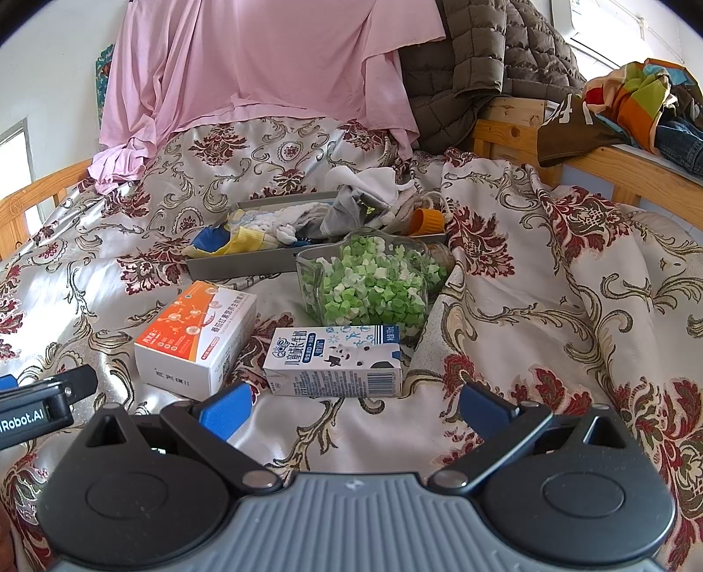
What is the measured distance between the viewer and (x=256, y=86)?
883 millimetres

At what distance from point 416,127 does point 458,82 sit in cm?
18.4

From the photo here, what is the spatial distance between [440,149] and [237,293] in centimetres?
70.5

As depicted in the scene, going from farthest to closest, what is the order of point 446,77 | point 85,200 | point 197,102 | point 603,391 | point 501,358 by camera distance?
point 197,102 > point 446,77 > point 85,200 > point 501,358 > point 603,391

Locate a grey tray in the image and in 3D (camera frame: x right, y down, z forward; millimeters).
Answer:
[237, 266], at (-155, -50, 406)

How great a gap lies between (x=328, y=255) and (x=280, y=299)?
0.080 metres

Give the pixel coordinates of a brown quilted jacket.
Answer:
(483, 62)

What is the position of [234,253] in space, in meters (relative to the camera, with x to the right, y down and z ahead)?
(-0.156, -0.066, 0.397)

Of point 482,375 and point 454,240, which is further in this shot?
point 454,240

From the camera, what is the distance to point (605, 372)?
227mm

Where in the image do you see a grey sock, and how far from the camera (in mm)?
(347, 211), 390 mm

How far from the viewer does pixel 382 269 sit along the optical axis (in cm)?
32.3

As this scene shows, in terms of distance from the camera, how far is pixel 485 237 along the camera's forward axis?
0.444 m

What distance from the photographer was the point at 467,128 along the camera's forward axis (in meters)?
0.722

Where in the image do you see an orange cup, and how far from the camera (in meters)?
(426,220), 0.385 meters

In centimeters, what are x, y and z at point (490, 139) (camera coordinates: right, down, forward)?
(32.9, -40.3, 67.3)

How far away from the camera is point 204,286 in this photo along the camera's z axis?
0.328m

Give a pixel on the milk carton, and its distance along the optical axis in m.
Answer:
(336, 361), 0.256 m

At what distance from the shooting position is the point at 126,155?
0.717 meters

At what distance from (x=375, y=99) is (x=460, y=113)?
0.233m

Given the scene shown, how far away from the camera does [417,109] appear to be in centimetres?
75.5

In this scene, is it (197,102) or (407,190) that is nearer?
(407,190)
